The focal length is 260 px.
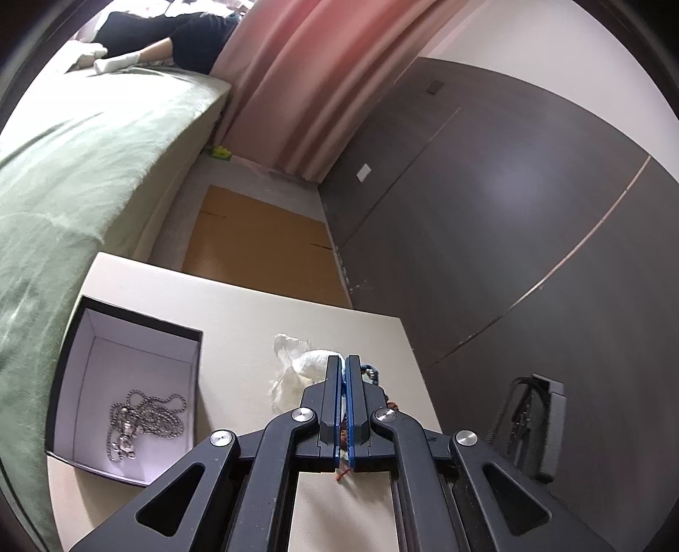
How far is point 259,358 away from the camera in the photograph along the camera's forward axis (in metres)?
0.247

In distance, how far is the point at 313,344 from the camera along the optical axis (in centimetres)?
29.8

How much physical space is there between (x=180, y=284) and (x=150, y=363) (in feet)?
0.313

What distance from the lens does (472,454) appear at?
5.7cm

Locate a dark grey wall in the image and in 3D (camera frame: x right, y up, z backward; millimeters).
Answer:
[509,237], at (464, 156, -602)

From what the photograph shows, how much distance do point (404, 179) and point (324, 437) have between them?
3.603ft

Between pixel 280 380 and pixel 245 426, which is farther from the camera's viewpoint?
pixel 280 380

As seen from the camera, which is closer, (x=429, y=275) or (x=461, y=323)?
(x=461, y=323)

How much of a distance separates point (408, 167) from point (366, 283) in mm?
528

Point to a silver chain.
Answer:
(140, 424)

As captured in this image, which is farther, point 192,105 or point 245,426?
point 192,105

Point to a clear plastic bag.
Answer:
[296,367]

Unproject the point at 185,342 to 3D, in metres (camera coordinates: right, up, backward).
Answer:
(-0.118, -0.036, -0.170)

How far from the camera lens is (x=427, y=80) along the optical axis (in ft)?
3.136

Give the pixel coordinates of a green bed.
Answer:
(76, 157)

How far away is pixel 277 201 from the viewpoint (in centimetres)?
130.6

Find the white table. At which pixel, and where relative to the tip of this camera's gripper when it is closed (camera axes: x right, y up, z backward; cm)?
[254, 314], offset (-9.5, 1.3, -14.6)

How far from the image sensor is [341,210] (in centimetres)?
136.1

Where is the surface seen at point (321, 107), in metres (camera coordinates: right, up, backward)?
(-0.109, 1.046, -1.189)

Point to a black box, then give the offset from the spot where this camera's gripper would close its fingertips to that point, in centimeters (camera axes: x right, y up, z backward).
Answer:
[127,394], offset (-17.0, -4.5, -1.3)

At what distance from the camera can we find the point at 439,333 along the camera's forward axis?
0.744 metres

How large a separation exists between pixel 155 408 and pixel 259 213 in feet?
3.724

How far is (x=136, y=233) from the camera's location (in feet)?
1.206
